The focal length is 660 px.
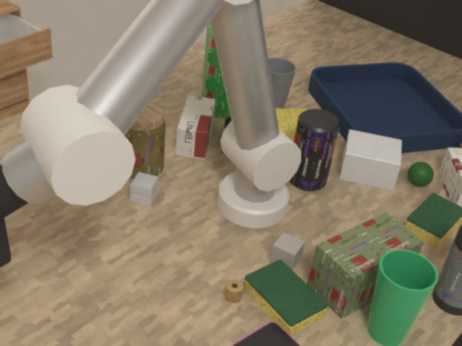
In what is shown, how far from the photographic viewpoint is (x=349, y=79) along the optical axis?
4.543 feet

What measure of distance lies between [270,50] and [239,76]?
666mm

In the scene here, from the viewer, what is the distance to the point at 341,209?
1.047 metres

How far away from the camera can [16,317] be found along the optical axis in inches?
32.09

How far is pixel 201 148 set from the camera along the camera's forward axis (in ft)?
3.619

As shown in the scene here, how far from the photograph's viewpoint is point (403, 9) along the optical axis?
5.178 feet

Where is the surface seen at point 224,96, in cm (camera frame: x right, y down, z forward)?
(-1.2, -13.9, 119.9)

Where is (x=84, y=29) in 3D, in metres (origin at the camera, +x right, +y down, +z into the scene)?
(-0.752, -0.741, 3.401)

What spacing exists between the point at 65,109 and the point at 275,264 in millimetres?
398

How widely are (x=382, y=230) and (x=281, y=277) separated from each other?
0.497 ft

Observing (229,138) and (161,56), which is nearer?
(161,56)

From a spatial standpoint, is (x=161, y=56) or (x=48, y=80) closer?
(x=161, y=56)

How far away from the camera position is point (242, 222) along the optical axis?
3.218 feet

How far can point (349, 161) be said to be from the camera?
1.084 meters

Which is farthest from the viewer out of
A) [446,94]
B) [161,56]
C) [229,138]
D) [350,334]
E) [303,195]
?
[446,94]

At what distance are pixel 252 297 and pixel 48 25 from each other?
285.1cm

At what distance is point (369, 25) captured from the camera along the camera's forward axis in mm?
1635
